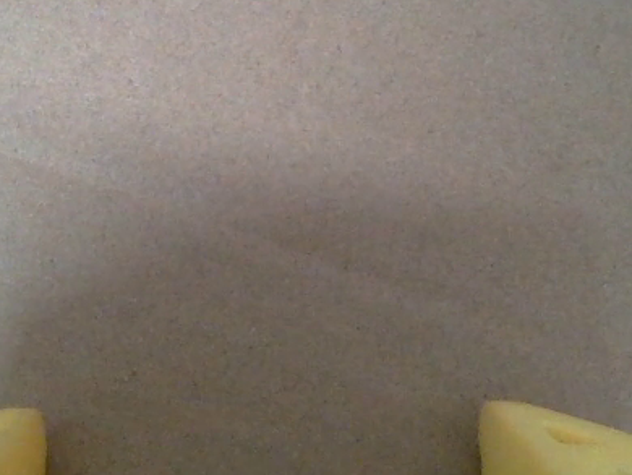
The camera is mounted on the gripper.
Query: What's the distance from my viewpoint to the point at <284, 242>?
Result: 10.0 centimetres
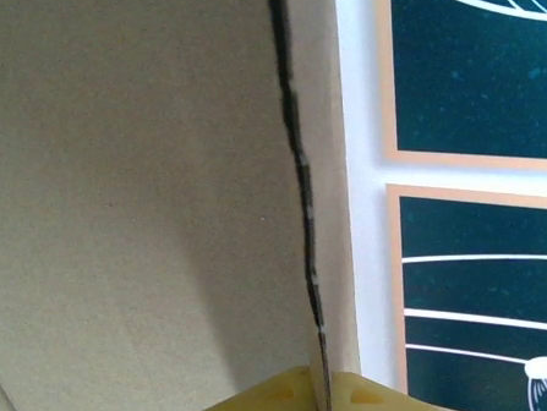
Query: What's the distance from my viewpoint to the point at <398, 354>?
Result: 51.6 centimetres
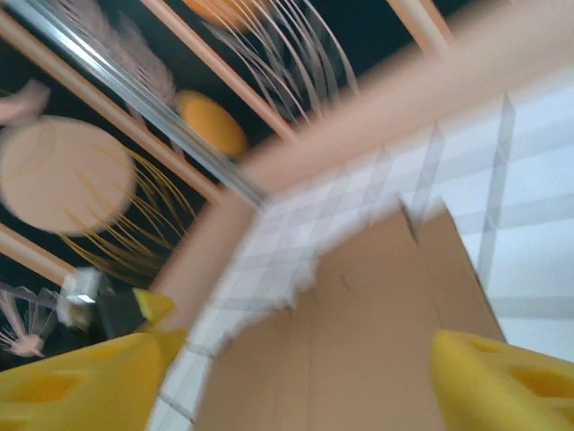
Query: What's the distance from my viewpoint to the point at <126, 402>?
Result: 7.6 centimetres
